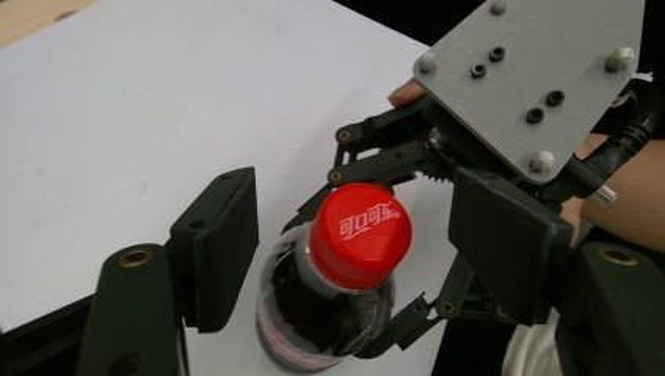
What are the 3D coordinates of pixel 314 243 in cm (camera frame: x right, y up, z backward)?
(-0.5, -1.9, -11.3)

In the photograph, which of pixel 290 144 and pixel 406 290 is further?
pixel 290 144

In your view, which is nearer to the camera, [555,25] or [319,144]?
[555,25]

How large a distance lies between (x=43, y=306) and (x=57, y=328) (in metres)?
0.229

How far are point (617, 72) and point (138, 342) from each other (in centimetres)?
13.5

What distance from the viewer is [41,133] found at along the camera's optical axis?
293 mm

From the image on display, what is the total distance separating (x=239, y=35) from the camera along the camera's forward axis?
1.366ft

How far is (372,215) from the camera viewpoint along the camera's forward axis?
0.110 meters

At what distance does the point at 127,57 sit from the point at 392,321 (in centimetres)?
37.7

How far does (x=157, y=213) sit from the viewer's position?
0.914 ft

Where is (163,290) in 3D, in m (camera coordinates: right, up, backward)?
(-0.030, -0.018, -0.060)

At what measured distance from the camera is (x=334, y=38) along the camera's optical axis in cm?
45.5

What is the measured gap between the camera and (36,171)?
27.6cm

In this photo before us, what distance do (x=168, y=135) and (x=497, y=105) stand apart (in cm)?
29.8

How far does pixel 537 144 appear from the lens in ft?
0.335

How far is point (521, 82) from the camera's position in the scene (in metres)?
0.106

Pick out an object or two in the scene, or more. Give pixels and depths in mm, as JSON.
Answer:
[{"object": "red cap", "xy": [361, 234], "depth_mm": 106}]

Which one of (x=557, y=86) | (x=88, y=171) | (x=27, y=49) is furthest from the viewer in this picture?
(x=27, y=49)
